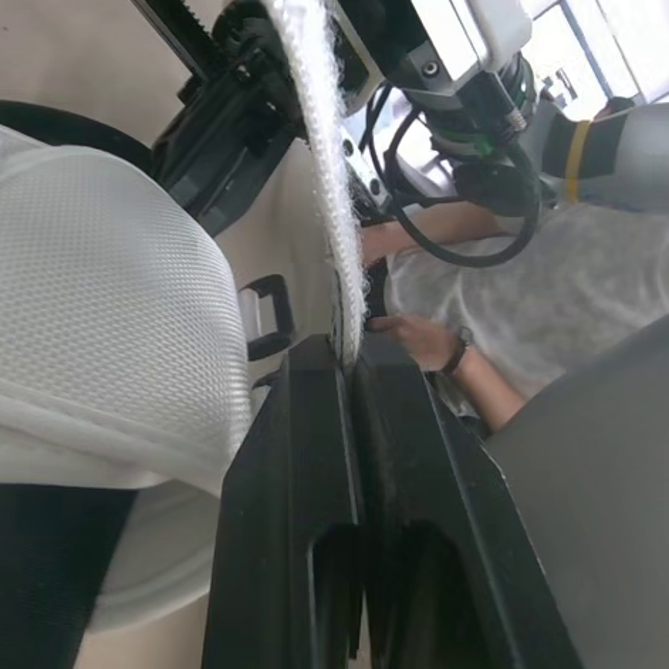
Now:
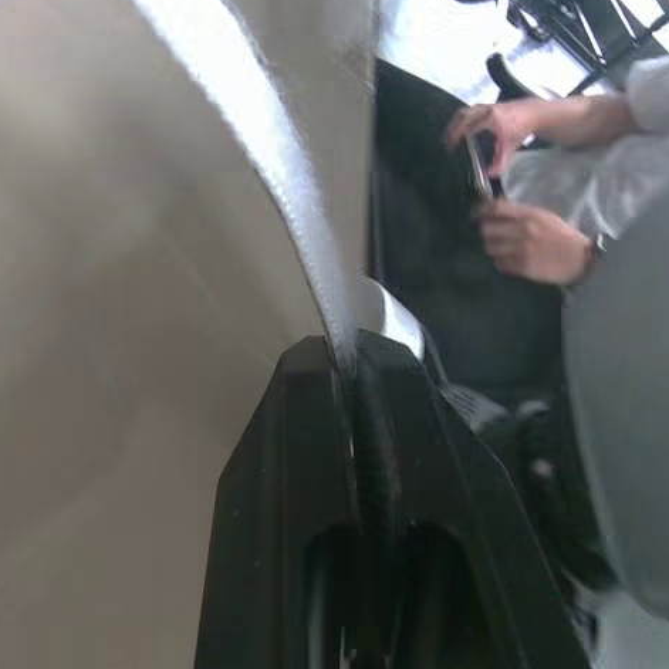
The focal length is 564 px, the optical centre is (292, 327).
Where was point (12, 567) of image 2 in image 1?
out of view
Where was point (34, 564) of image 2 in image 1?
out of view
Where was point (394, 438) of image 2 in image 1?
on the gripper
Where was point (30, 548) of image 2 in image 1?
out of view
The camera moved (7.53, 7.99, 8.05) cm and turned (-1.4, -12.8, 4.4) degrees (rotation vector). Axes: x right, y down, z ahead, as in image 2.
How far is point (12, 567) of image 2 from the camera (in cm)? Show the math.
In image 1: out of view, so can't triangulate
Depth ≈ 7.8 cm
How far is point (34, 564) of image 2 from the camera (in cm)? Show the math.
In image 1: out of view, so can't triangulate
Depth ≈ 8.0 cm
